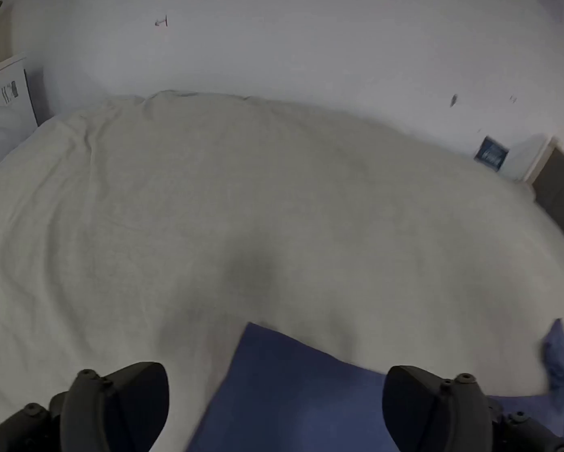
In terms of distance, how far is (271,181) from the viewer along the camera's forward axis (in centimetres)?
29.3

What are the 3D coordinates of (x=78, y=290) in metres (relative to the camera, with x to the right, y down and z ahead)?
(-0.184, 0.051, 0.149)

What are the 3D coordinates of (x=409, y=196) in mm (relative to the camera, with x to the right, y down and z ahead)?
(200, -51, 329)

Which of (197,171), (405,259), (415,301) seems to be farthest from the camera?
(197,171)

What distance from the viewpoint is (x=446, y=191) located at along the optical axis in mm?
382

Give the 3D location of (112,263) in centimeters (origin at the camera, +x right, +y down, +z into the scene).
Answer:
(-15.7, 3.0, 17.5)

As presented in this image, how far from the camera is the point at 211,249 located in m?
0.203

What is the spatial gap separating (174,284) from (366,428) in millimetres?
185

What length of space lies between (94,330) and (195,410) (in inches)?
4.10

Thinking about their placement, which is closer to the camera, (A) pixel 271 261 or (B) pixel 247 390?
(B) pixel 247 390

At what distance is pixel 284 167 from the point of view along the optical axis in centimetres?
32.4

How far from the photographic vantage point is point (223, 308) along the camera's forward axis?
0.165 m

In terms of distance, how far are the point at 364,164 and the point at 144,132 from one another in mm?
410

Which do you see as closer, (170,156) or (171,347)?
(171,347)

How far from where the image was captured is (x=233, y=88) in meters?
0.648

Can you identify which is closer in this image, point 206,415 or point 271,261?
point 206,415

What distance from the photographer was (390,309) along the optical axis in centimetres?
18.3

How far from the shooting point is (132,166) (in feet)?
0.944

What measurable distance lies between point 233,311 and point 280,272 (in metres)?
0.053

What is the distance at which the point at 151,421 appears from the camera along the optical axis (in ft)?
0.181

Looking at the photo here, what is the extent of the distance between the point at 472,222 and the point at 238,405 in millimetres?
445

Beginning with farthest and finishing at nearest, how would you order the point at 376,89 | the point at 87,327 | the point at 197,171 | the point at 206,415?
the point at 376,89
the point at 197,171
the point at 87,327
the point at 206,415

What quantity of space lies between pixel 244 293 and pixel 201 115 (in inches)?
16.76
